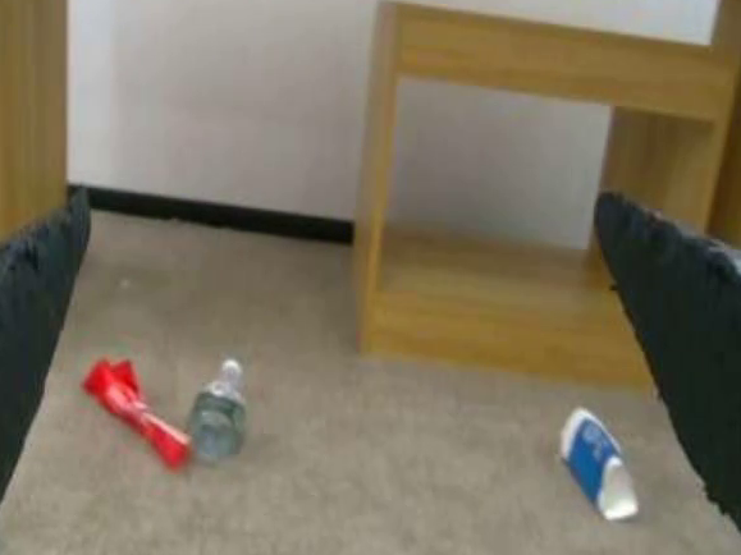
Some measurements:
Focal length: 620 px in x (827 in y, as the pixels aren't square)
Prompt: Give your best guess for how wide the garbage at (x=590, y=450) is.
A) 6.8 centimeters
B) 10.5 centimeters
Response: A

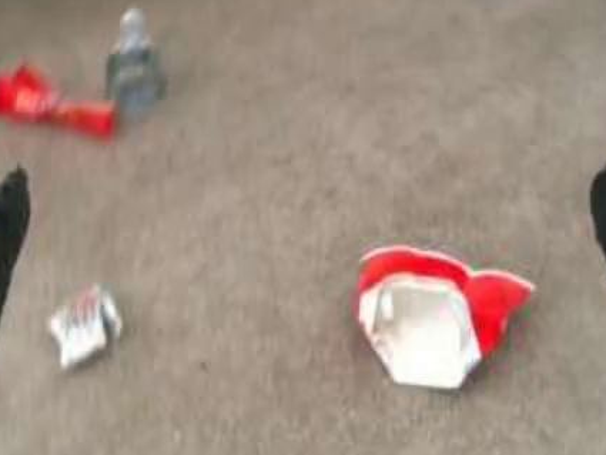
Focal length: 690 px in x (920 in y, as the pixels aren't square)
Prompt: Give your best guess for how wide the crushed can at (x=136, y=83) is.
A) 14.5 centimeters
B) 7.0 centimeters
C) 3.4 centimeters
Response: B

